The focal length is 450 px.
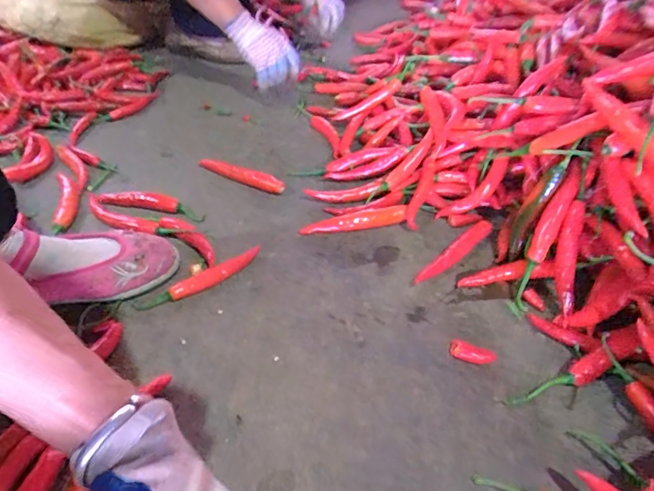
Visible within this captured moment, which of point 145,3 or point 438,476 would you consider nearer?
point 438,476

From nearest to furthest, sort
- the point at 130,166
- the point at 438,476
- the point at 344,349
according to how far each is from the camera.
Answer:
the point at 438,476 < the point at 344,349 < the point at 130,166

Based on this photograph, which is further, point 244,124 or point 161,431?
point 244,124

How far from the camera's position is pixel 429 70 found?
2.769ft

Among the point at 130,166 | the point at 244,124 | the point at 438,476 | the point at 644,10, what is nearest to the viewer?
the point at 438,476

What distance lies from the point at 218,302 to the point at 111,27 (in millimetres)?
827

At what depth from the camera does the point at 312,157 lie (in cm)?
69.0

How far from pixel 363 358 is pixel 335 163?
320 mm

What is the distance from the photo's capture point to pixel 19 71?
81.5 cm

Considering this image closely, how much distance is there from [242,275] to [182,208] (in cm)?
15.5

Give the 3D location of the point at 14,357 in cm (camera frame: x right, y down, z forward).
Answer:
(-19.2, 6.9, 27.4)

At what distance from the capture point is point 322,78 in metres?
0.893

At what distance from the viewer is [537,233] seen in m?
0.477

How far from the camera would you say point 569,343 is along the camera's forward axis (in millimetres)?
432

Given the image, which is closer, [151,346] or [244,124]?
[151,346]

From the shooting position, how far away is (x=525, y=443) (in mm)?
367

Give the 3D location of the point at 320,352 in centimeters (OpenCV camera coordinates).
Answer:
(-0.6, 10.5, 43.6)

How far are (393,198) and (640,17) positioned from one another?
1.088 feet

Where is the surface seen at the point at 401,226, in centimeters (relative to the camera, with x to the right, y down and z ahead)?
(9.6, -2.4, 57.0)

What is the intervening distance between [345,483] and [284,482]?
47mm

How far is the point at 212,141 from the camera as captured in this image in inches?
29.00

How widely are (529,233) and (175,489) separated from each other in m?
0.431

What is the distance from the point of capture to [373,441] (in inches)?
14.56
